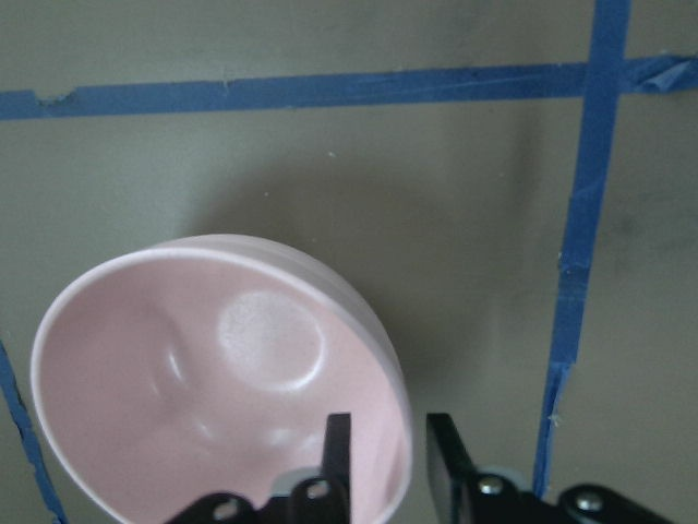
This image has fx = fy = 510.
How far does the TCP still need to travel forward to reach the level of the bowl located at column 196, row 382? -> Around 4.2 centimeters.
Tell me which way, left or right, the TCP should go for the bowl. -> Left.
